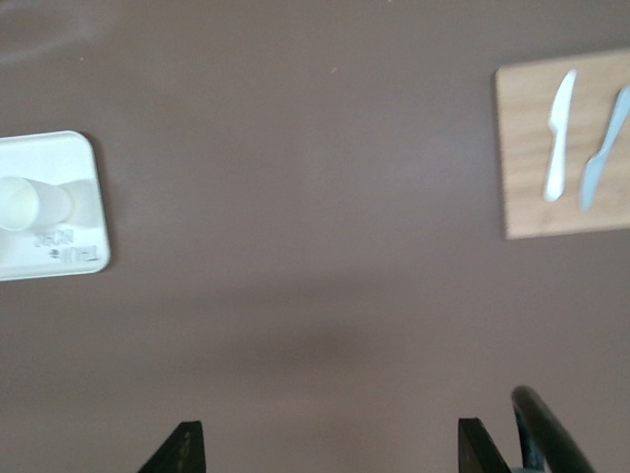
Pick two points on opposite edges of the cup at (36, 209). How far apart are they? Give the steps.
True size ≈ 6.6 cm
Edge pixels: (36, 181), (36, 227)
Apparent size = 227 − 181 = 46 px
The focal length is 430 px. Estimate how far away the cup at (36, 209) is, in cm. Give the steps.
Depth = focal length × true size ÷ apparent size = 430 × 6.6 ÷ 46 = 61.7 cm
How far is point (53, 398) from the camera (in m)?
0.727
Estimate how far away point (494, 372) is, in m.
0.669
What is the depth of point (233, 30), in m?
0.626
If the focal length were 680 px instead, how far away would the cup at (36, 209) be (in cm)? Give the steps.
Depth = focal length × true size ÷ apparent size = 680 × 6.6 ÷ 46 = 97.6 cm
